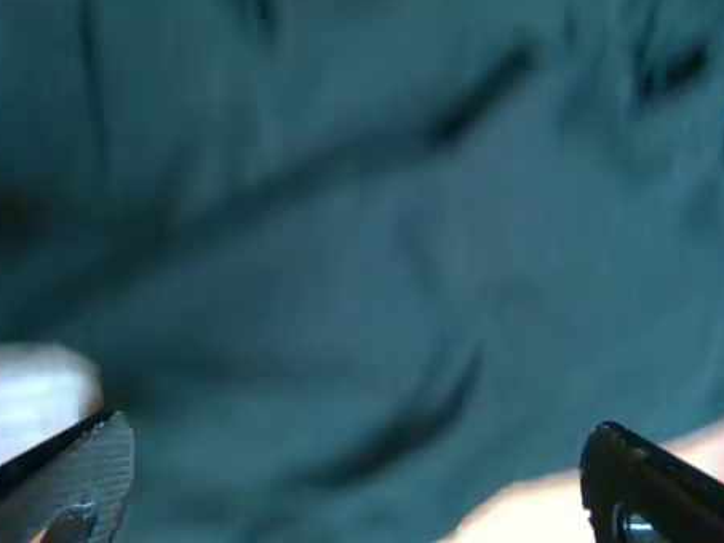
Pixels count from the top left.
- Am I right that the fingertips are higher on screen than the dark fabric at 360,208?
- No.
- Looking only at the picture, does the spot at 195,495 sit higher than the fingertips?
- No.
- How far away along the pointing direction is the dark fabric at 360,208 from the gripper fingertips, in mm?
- About 153 millimetres along the axis.
